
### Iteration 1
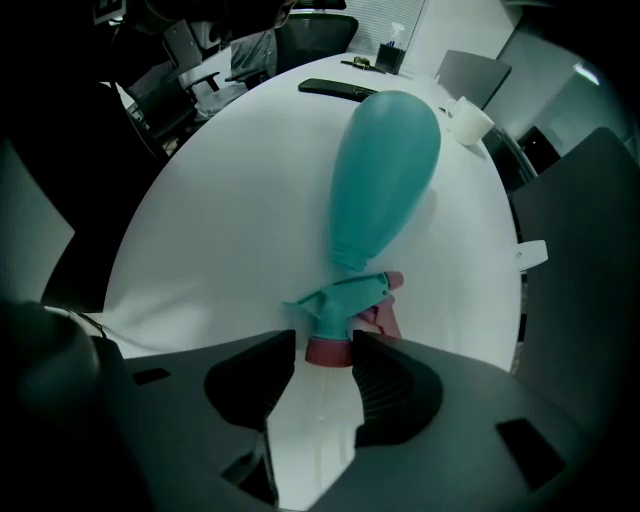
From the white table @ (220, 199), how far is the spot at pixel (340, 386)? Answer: Just about 205 millimetres.
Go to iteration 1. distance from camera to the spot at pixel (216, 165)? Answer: 146 millimetres or so.
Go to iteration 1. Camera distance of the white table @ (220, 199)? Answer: It's 134 millimetres away.

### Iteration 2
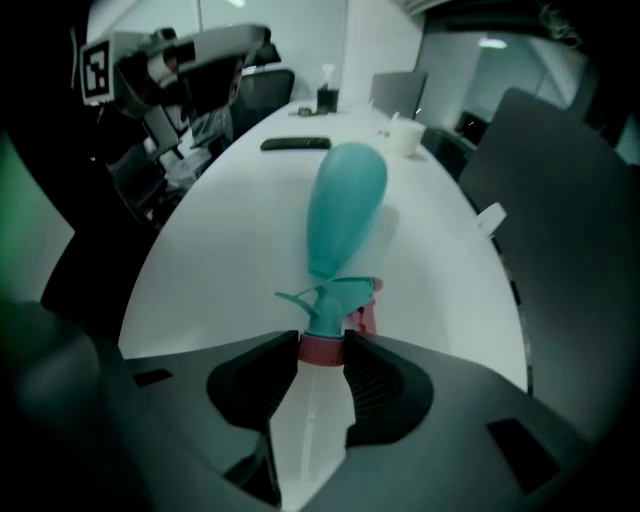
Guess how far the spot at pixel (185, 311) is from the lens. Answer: It's roughly 128 millimetres from the lens.
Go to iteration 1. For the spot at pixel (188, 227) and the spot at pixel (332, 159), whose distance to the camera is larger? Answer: The spot at pixel (332, 159) is farther.

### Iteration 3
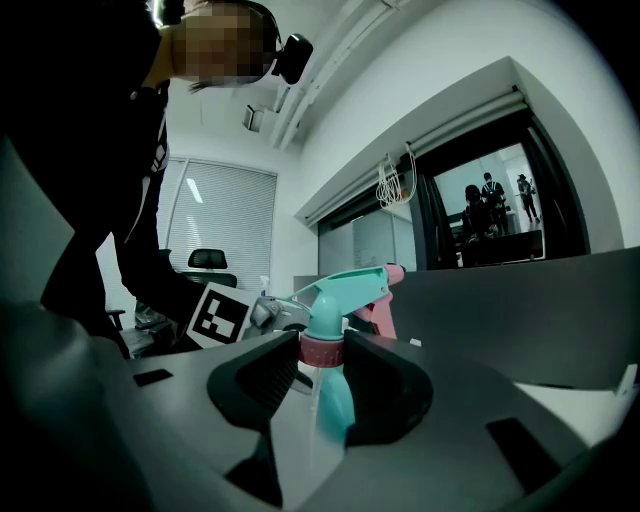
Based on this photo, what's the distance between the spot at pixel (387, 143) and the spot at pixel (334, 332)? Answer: 1342 millimetres or so.
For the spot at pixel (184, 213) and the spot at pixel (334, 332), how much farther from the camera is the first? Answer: My estimate is 1059 millimetres.
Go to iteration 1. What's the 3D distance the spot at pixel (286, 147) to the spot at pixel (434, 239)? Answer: It's about 196 millimetres.
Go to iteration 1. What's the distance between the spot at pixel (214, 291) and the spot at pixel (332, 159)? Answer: Roughly 179 millimetres.
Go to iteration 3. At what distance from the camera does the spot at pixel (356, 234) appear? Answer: Approximately 1792 millimetres.
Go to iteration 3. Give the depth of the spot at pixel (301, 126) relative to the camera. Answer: Looks like 1832 millimetres.
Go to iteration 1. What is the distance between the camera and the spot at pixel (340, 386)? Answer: It's roughly 98 millimetres from the lens.
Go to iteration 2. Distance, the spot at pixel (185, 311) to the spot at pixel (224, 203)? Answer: I'd say 168 millimetres.
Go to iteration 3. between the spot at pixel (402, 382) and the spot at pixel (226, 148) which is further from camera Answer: The spot at pixel (226, 148) is the more distant one.
